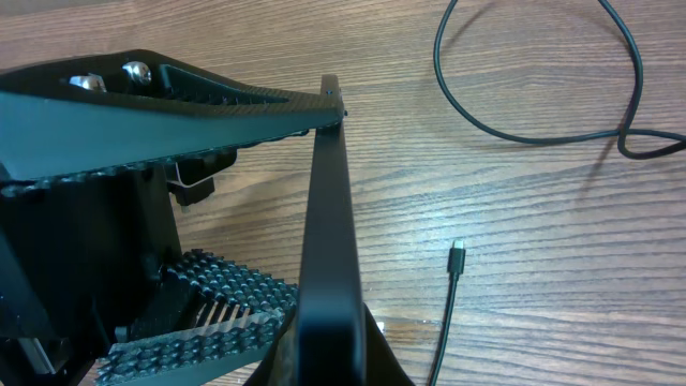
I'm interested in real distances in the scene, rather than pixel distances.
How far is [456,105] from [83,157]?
291mm

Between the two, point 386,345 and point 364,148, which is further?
point 364,148

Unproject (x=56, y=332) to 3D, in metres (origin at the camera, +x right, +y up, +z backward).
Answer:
(-0.079, -0.039, -0.096)

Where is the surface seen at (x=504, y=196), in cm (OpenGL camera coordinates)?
(13.9, -0.4, -29.3)

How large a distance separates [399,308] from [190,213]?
0.715 ft

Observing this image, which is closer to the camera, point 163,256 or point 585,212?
point 163,256

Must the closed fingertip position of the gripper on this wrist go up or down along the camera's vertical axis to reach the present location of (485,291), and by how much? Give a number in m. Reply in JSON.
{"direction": "down", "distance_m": 0.044}

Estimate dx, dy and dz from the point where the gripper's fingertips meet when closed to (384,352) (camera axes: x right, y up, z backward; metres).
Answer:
(0.009, 0.005, 0.029)

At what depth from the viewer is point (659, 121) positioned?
289 mm

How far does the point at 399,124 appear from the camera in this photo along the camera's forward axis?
0.33 metres

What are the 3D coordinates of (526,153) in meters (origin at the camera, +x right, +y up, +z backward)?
(0.163, 0.033, -0.301)

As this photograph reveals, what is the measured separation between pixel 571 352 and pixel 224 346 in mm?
255

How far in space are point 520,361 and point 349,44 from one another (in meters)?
0.33

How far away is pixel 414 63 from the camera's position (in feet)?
1.15

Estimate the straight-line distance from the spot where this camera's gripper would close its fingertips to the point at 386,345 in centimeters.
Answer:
2.9

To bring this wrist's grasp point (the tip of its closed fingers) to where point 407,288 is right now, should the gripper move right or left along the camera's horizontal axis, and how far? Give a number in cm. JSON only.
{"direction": "right", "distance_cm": 5.6}

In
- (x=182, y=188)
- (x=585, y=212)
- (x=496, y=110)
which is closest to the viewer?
(x=182, y=188)

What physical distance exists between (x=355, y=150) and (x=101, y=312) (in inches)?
9.86

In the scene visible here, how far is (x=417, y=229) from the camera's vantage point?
11.73 inches

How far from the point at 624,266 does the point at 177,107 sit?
1.054ft

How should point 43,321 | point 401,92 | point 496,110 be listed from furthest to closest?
point 401,92 → point 496,110 → point 43,321

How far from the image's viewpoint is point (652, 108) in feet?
0.96

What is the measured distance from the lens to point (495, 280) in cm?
27.5

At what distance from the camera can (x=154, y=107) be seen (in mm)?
78

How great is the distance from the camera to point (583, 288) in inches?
10.30

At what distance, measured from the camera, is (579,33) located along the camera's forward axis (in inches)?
12.88
